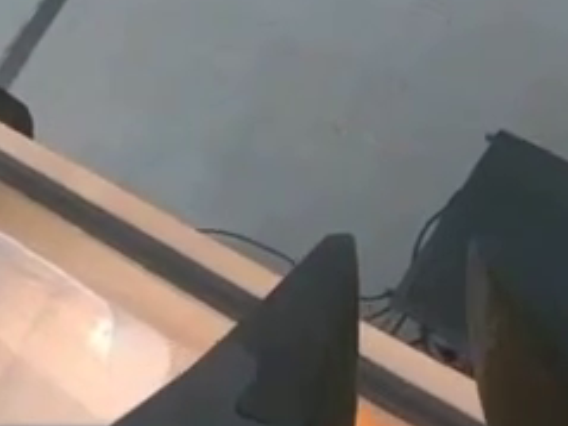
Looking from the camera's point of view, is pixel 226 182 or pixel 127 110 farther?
pixel 127 110

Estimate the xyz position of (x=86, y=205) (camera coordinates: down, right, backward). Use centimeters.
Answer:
(-0.6, -14.3, -57.4)

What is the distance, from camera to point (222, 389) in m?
0.07

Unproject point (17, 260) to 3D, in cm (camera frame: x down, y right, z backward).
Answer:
(3.4, -19.9, -59.5)

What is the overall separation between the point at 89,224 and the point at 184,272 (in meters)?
0.09

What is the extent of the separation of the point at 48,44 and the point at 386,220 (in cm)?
101.7

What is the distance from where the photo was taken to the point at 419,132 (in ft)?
4.68

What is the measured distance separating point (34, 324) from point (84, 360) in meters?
0.06

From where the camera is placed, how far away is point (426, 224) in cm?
136.1

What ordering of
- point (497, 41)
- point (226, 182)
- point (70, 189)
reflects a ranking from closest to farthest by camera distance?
point (70, 189)
point (497, 41)
point (226, 182)

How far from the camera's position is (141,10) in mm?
1819

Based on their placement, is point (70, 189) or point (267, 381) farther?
point (70, 189)

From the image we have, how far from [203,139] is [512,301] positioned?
156.2 cm

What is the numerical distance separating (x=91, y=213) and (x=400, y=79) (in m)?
1.01

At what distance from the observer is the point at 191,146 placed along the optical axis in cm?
163.0

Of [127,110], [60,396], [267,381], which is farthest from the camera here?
[127,110]

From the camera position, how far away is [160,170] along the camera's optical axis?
1.65m

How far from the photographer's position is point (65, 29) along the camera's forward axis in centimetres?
190.2

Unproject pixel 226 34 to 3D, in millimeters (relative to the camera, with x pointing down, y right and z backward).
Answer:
(-397, -124, -1689)

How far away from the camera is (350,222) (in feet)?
4.68

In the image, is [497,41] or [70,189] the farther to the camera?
[497,41]

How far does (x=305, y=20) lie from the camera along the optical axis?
1613 millimetres

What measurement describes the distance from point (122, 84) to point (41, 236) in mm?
1230
